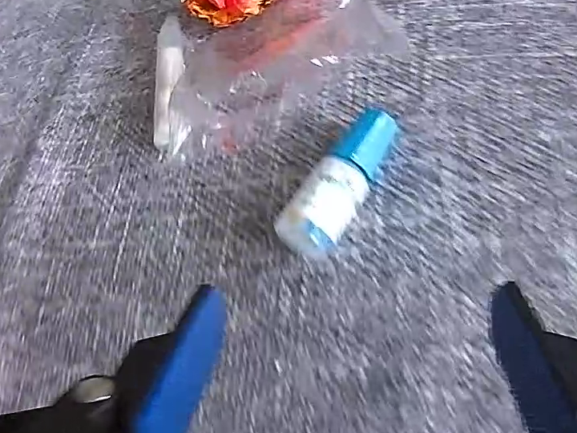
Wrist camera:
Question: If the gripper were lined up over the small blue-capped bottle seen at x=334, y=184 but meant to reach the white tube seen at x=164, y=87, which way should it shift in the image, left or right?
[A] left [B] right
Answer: A

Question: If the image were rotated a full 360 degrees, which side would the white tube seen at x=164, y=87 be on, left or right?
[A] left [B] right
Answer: A

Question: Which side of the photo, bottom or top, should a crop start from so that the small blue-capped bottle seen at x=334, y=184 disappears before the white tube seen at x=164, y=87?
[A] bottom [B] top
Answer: A

